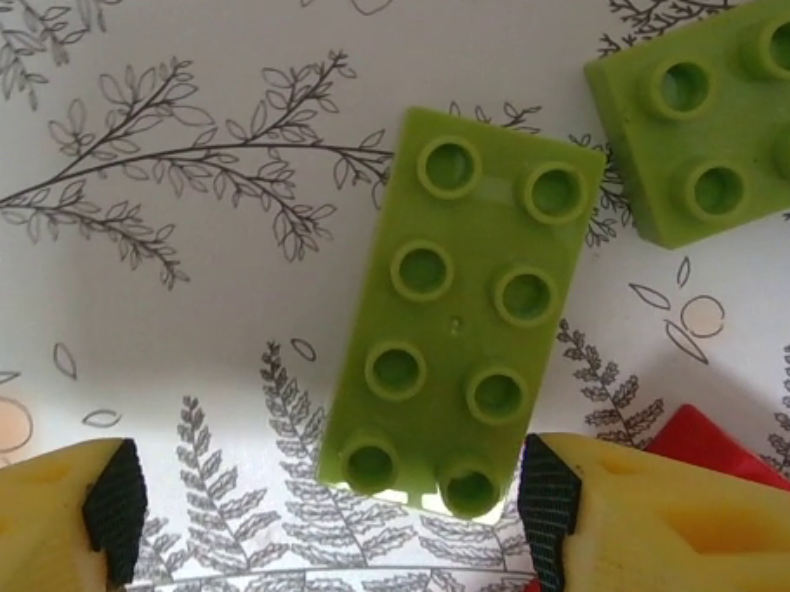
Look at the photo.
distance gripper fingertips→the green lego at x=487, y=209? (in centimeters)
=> 4.4
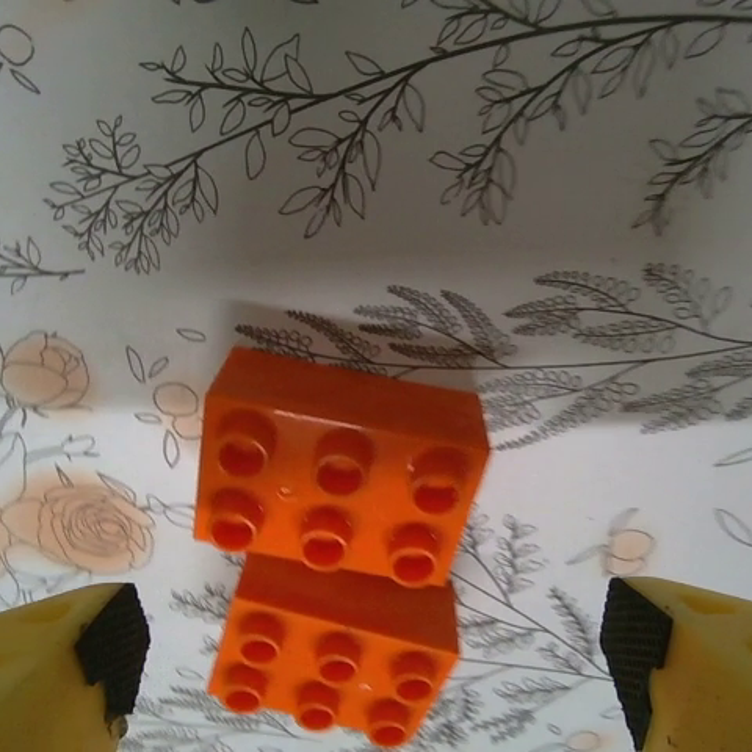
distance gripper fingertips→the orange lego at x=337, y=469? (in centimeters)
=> 2.3
